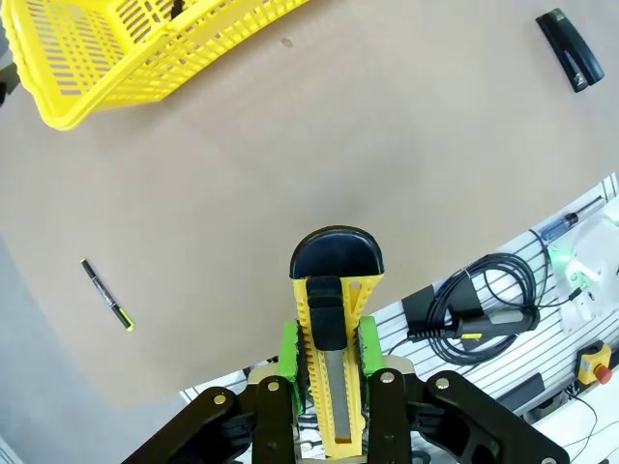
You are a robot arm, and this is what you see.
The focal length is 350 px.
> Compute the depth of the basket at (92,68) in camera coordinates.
around 302 mm
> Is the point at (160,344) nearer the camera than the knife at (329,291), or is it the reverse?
the knife at (329,291)
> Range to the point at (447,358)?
around 611 mm
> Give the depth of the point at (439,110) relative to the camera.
around 388 mm
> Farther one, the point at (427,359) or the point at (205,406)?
the point at (427,359)
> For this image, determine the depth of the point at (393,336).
around 620 mm
